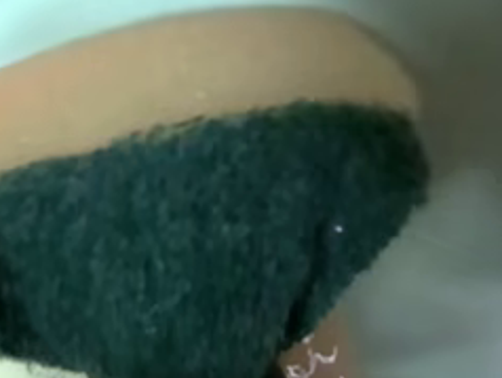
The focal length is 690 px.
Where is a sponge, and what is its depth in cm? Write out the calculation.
Pixel: (140, 199)
Endpoints: (4, 70), (328, 310)
Span in the image = sqrt((328 - 4)^2 + (310 - 70)^2) = 403 px
Real span: about 5.3 cm
Distance from the camera = focal length * real span / span in the image = 690 * 5.3 / 403 = 9.1 cm
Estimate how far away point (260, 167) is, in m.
0.084
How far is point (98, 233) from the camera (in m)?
0.085
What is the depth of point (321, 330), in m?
0.102
